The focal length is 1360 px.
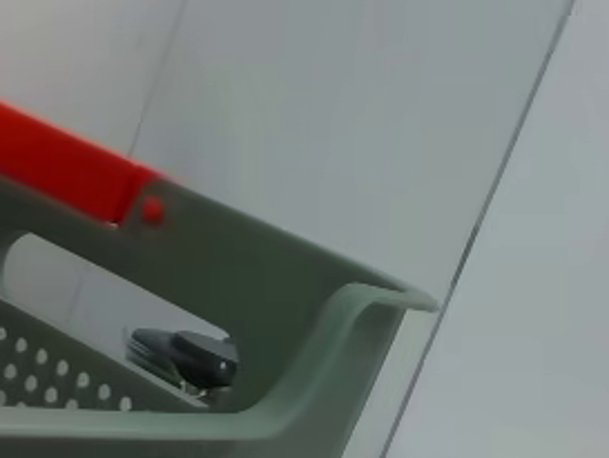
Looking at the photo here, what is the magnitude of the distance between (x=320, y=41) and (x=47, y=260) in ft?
0.66

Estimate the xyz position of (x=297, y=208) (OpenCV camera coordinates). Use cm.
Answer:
(-0.4, -1.2, 78.1)

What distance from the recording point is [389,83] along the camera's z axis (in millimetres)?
813

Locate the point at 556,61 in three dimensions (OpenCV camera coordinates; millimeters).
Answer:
(174, -115, 955)

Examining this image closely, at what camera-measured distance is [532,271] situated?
94.9 centimetres

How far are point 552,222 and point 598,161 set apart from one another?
0.168 feet

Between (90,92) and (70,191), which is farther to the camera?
(90,92)

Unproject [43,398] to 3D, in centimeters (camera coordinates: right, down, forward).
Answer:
(-8.9, 5.8, 45.7)

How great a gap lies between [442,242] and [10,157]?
0.50 metres

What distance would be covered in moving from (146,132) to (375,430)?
0.39 m

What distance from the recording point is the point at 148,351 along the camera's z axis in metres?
0.58

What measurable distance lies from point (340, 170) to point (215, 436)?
52.1 cm

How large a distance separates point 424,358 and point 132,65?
420 mm

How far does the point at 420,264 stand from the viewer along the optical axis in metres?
0.93

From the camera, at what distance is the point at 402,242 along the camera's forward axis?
89.5 cm

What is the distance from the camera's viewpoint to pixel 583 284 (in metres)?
0.93

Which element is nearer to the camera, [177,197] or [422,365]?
[177,197]

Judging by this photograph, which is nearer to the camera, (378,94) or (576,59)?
(378,94)

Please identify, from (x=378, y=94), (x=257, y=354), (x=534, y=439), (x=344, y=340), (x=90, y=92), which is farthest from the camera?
(x=534, y=439)

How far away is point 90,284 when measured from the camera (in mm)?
667

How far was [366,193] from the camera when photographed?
0.84 m

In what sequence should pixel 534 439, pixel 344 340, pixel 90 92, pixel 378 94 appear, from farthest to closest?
pixel 534 439 > pixel 378 94 > pixel 90 92 > pixel 344 340

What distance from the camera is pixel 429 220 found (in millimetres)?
913
